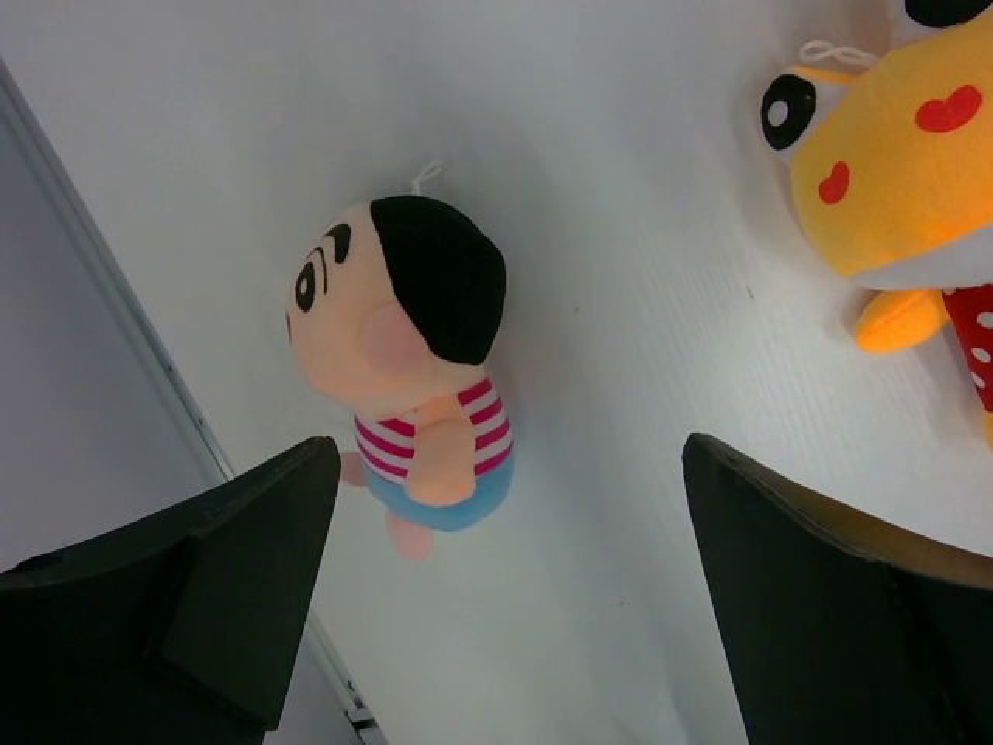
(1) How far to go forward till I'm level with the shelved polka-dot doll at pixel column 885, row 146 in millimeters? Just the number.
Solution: 110
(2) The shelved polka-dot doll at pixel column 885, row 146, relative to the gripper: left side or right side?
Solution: right
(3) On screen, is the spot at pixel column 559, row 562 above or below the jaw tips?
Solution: below
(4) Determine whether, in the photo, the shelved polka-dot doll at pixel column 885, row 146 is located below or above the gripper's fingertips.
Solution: above
